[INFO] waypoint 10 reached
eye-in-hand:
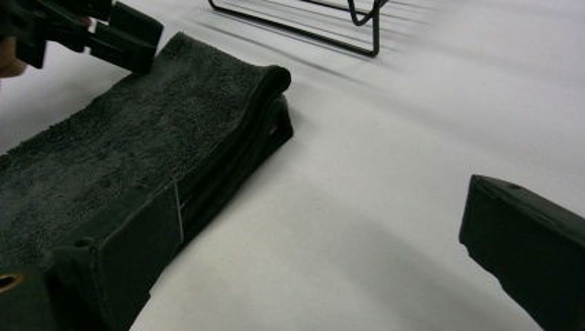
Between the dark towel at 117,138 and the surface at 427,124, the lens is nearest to the surface at 427,124.
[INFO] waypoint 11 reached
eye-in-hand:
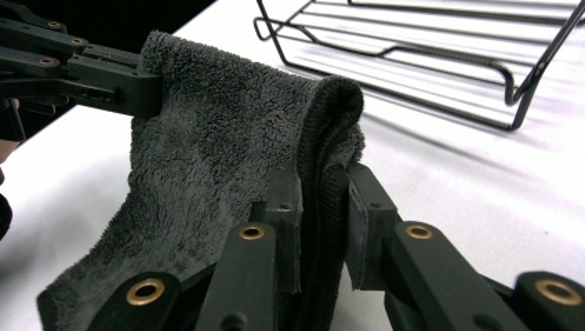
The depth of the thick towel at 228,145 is 15.1cm.
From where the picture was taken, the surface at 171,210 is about 17.3cm away.
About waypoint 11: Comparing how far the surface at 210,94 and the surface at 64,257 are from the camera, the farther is the surface at 64,257.
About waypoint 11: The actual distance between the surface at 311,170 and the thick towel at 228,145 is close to 6.6cm.
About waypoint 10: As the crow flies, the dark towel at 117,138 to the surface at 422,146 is 19.4cm.
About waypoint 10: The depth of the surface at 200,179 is 16.6cm.
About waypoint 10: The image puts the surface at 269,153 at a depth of 18.6cm.
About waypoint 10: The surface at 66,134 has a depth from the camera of 21.7cm.
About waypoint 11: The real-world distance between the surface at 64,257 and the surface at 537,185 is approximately 31.2cm.
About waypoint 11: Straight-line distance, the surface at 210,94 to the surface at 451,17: 22.4cm.
